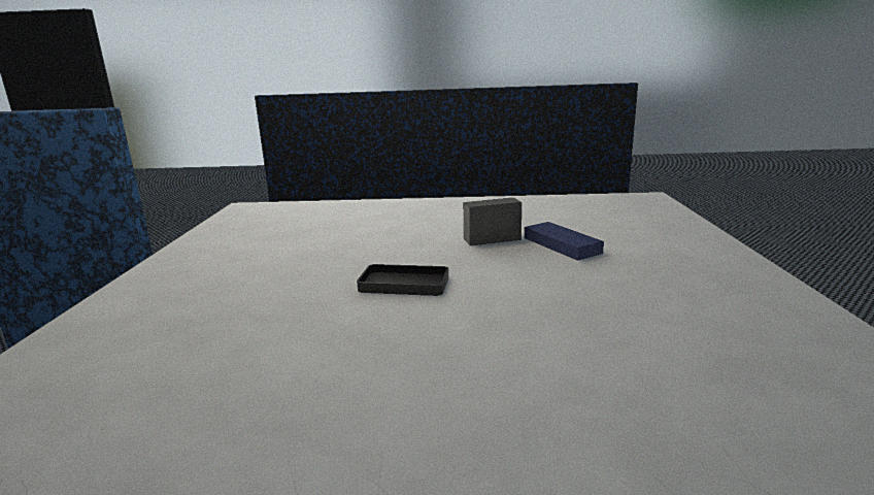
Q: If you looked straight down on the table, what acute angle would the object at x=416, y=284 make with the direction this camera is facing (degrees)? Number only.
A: 80
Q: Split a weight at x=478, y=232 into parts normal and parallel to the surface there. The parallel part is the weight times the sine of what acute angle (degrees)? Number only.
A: 90
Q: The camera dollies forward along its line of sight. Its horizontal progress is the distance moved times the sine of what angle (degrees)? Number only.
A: 70
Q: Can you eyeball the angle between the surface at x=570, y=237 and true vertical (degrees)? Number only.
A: 89
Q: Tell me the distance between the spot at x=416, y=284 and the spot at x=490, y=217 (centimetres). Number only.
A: 20.2
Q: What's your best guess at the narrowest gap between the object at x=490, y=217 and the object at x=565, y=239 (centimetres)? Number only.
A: 0.7
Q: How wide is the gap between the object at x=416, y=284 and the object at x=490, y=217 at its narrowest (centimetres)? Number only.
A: 11.6
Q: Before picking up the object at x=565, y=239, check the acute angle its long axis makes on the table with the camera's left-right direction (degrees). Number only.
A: 61
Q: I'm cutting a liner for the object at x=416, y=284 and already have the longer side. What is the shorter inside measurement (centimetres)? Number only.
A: 5.7
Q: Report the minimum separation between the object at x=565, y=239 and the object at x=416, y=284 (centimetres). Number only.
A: 17.2
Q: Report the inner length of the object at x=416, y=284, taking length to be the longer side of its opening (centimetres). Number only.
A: 10.1
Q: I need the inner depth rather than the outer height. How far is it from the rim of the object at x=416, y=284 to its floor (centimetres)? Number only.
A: 1.1
